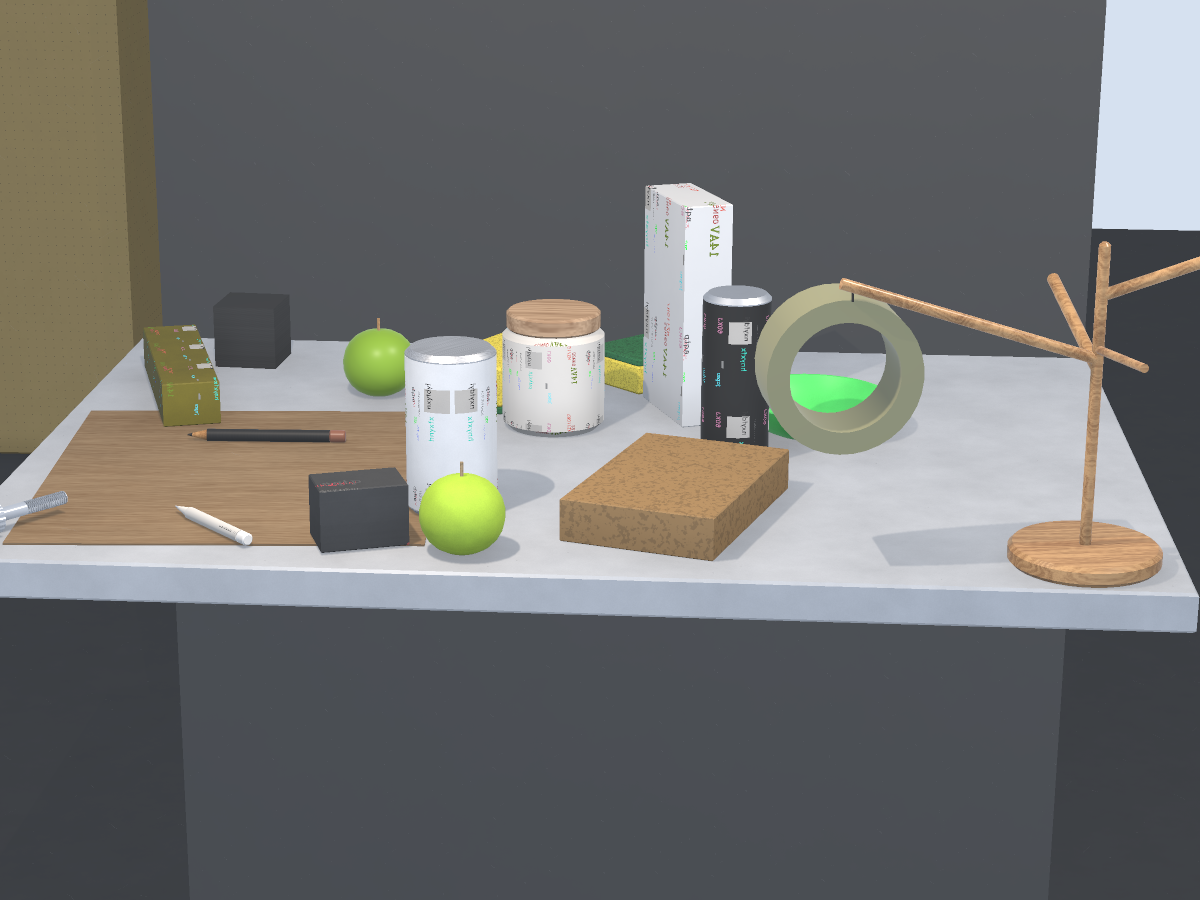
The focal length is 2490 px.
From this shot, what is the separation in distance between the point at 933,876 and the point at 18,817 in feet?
3.798

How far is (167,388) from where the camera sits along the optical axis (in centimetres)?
200.5

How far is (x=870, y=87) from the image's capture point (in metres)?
2.304

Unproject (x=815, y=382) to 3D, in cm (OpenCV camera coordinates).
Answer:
(17.9, -5.6, 207.0)

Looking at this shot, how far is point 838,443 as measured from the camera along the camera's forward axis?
1.672 meters

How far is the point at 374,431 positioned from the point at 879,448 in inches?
15.94

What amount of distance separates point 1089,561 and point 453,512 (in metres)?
0.432

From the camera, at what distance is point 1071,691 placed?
11.244 feet

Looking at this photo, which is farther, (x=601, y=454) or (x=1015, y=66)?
(x=1015, y=66)

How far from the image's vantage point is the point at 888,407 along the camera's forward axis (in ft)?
5.487

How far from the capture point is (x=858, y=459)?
1.946 metres

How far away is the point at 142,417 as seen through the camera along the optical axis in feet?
6.694

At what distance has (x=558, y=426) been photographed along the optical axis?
1990 millimetres

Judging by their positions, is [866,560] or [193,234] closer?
[866,560]

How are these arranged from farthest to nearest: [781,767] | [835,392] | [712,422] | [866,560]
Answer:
[781,767] → [835,392] → [712,422] → [866,560]

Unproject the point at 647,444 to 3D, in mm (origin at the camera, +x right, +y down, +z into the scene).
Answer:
(36, -4, 1873)

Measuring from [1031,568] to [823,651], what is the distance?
31.31 inches
